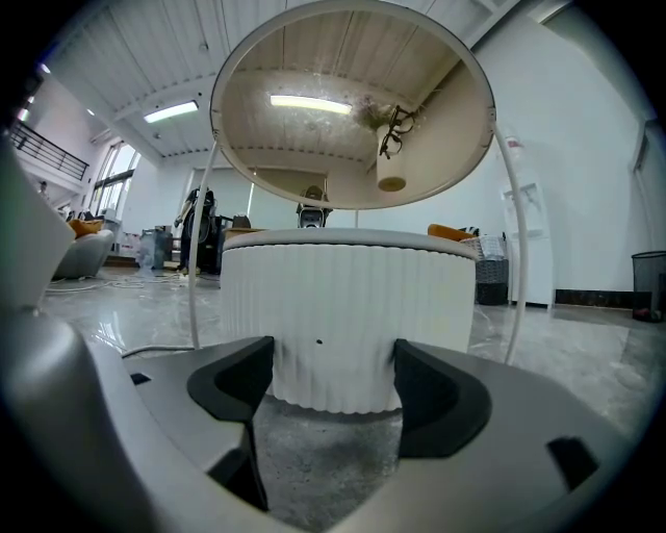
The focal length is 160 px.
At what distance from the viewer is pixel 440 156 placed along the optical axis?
0.914 ft

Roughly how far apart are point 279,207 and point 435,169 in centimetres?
353.8

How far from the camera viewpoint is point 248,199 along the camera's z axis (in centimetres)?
324.6

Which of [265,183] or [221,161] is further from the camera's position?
[221,161]

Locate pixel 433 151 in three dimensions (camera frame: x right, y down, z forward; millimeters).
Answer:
(231, -255, 273)

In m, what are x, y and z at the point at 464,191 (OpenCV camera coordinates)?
(1.414, -0.778, 1.281)

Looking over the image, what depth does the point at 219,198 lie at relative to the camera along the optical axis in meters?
3.11

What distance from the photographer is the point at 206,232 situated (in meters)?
1.87

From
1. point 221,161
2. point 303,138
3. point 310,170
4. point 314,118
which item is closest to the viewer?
point 314,118

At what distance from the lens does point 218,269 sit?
2.43 m

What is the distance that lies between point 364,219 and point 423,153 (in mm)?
3431

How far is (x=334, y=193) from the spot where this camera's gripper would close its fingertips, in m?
0.51

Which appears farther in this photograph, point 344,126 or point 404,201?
point 404,201

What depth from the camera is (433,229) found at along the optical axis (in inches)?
39.72

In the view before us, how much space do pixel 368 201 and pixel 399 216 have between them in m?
2.21

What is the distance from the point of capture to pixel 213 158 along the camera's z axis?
234 millimetres

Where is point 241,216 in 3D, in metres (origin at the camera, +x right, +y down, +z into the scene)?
(-0.711, -0.387, 1.133)

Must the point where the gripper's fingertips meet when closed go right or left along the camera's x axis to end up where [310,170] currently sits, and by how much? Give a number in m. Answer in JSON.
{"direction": "left", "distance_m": 0.049}

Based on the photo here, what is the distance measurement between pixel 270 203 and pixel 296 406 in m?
3.80

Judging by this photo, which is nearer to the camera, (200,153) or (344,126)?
(344,126)

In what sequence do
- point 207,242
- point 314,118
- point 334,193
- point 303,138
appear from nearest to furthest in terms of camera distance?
1. point 314,118
2. point 303,138
3. point 334,193
4. point 207,242

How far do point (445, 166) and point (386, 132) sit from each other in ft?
0.58

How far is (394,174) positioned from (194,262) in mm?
521

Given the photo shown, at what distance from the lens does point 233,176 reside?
316.2 centimetres

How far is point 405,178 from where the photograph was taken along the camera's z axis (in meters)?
0.40

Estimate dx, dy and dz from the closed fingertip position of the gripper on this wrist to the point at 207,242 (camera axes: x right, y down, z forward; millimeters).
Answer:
(-2243, -462, 2325)
